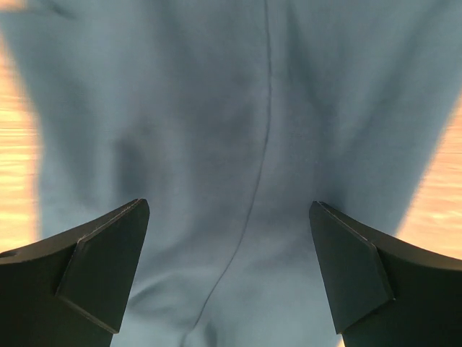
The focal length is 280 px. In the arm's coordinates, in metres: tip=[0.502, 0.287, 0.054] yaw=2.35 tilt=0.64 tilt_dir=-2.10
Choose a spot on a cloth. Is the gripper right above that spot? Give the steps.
Cloth: pixel (232, 112)
Spot straight below the gripper: (235, 192)
Gap right in the picture ≈ -0.002 m
Gap up in the picture ≈ 0.048 m
Picture right, in the arm's axes = (cos(yaw), sin(yaw)) = (cos(2.35), sin(2.35)) = (-0.703, 0.711)
Picture up, in the arm's axes = (-sin(yaw), cos(yaw)) = (-0.711, -0.703)
Move = gap right × picture right + gap up × picture up = -0.002 × (-0.703, 0.711) + 0.048 × (-0.711, -0.703) = (-0.033, -0.035) m
Target = tip + move = (0.502, 0.287) + (-0.033, -0.035) = (0.469, 0.252) m
Length of the move = √((-0.033)² + (-0.035)²) = 0.048 m
Lined up (within 0.02 m)? 0.048 ≥ 0.02, so no
